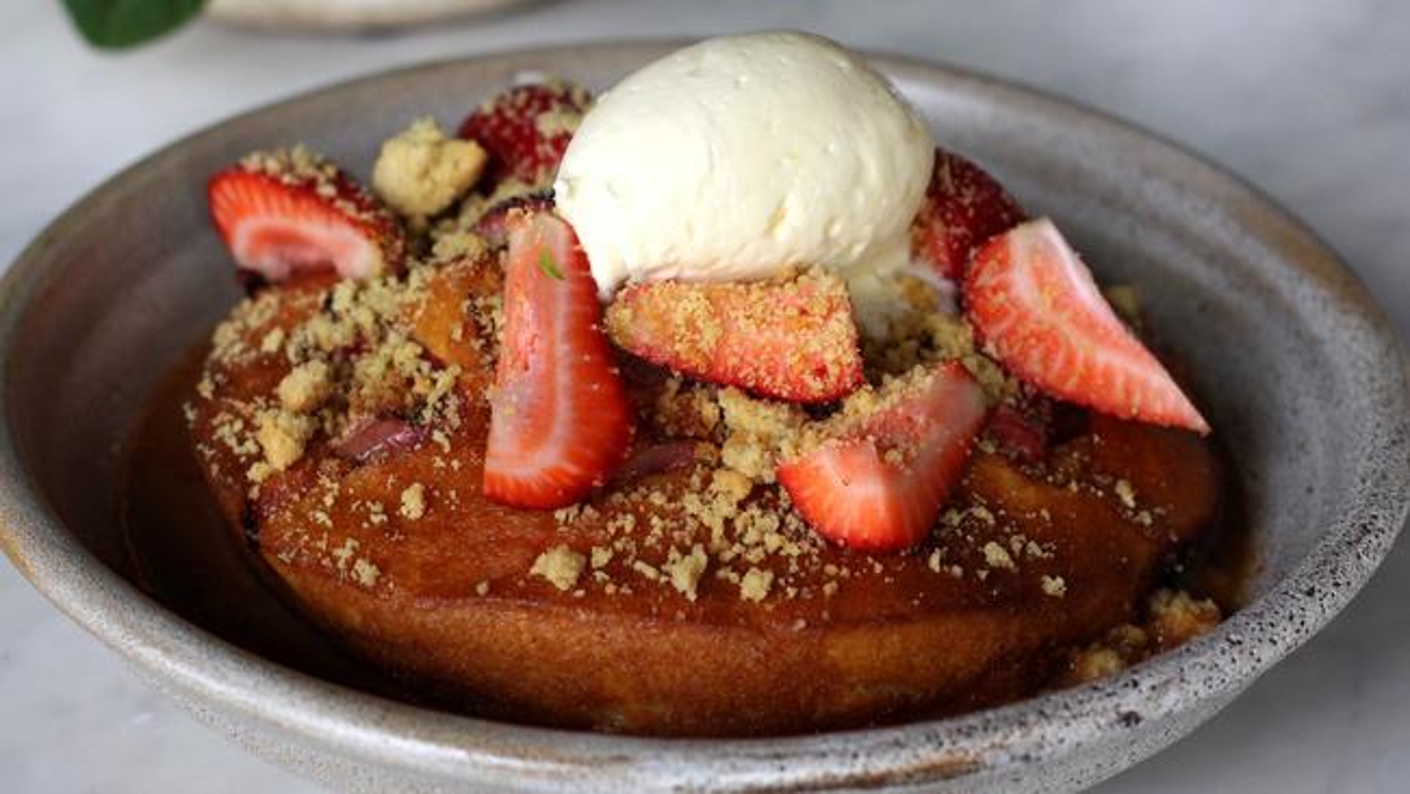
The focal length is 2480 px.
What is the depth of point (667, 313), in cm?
35.8
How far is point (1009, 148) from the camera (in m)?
0.46
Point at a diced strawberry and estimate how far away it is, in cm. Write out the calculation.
Pixel: (552, 376)
Edges: (549, 213), (556, 506)
Size in the image = √((556 - 549)² + (506 - 213)²) = 293 px
True size ≈ 4.1 cm
Distance = focal length × true size / size in the image = 2480 × 4.1 / 293 = 34.7 cm
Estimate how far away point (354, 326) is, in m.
0.38
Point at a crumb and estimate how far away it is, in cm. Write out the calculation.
Pixel: (426, 170)
Edges: (374, 185), (484, 152)
Size in the image = √((484 - 374)² + (185 - 152)²) = 115 px
True size ≈ 1.9 cm
Distance = focal length × true size / size in the image = 2480 × 1.9 / 115 = 41.0 cm
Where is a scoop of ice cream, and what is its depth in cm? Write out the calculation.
Pixel: (745, 168)
Edges: (554, 185), (931, 150)
Size in the image = √((931 - 554)² + (185 - 150)²) = 379 px
True size ≈ 5.5 cm
Distance = focal length × true size / size in the image = 2480 × 5.5 / 379 = 36.0 cm
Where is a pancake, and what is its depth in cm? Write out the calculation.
Pixel: (656, 536)
Edges: (204, 458), (1142, 615)
Size in the image = √((1142 - 204)² + (615 - 458)²) = 951 px
True size ≈ 13.4 cm
Distance = focal length × true size / size in the image = 2480 × 13.4 / 951 = 34.9 cm
